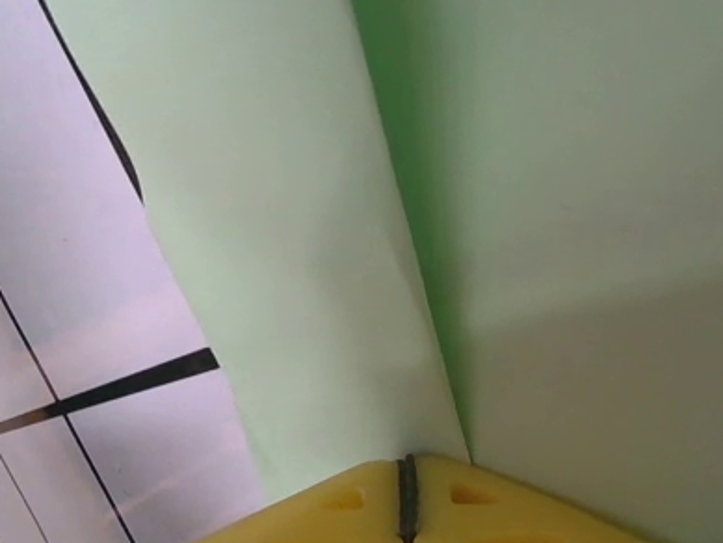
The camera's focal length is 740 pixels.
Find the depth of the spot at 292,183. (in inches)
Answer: The camera is separated from the spot at 292,183 by 3.5 inches.
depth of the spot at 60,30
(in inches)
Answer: The spot at 60,30 appears at a camera distance of 4.5 inches.
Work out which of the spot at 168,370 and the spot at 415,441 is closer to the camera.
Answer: Comparing the spot at 168,370 with the spot at 415,441, the nearer to the camera is the spot at 415,441.
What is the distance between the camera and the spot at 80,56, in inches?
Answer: From where the picture was taken, the spot at 80,56 is about 4.5 inches away.
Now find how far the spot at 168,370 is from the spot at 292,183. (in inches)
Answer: The vector from the spot at 292,183 to the spot at 168,370 has a length of 2.5 inches.
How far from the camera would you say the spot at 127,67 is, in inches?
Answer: The camera is separated from the spot at 127,67 by 4.1 inches.
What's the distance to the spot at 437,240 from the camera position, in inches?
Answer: From the viewpoint of this photo, the spot at 437,240 is 3.0 inches away.
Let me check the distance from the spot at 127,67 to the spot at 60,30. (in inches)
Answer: Taking depth into account, the spot at 127,67 and the spot at 60,30 are 0.7 inches apart.
